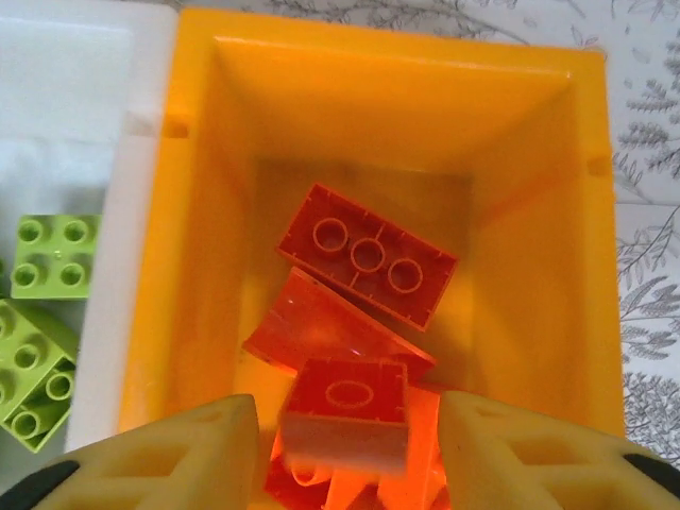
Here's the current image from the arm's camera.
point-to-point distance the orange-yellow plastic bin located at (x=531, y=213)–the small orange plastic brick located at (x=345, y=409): 8.4 cm
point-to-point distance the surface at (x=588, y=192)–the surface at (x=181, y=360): 11.5 cm
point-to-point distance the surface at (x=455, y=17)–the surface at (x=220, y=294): 17.5 cm
